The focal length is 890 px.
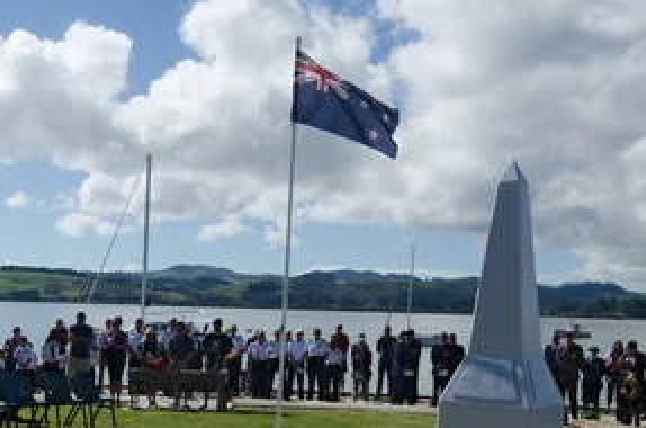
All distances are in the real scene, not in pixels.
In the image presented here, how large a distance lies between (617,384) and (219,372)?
9.17 metres

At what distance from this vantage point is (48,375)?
15.7 m

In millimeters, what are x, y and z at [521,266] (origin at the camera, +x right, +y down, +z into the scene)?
(2406, 646, 10687)

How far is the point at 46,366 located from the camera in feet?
59.7

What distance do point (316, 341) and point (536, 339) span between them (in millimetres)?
12263

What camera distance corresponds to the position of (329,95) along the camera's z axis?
511 inches

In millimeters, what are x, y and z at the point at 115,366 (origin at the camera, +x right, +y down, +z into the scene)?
(-4563, 3389, 19892)

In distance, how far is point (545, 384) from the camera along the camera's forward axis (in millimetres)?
10728

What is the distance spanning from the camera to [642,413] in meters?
20.0

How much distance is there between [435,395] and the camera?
22450mm

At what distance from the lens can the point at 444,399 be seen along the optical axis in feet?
34.6

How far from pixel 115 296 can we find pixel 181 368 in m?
53.4

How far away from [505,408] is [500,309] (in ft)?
4.07

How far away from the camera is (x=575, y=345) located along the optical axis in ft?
64.3

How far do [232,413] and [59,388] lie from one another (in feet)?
13.4

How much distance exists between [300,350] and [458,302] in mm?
55675

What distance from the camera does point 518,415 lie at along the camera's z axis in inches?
399

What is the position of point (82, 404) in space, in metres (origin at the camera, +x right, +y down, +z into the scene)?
(-4.23, 3.37, 15.81)
